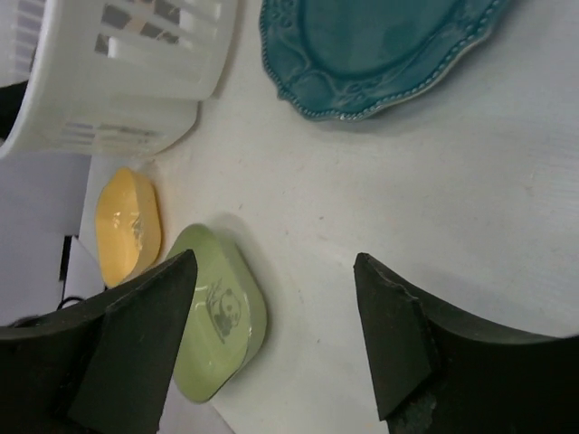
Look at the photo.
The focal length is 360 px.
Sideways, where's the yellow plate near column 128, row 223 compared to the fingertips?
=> Looks like 228 millimetres to the left.
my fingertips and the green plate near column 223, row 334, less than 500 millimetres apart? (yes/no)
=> yes
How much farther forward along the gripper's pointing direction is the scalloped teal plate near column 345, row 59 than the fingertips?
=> Looks like 170 millimetres.
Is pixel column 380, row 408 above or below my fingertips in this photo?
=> Pixel column 380, row 408 appears below the fingertips in the photo.
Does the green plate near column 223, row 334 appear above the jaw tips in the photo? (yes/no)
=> No.
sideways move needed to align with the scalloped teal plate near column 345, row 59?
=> About 45 millimetres to the right, I think.
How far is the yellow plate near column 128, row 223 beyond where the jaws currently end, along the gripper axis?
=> About 235 millimetres, forward only.
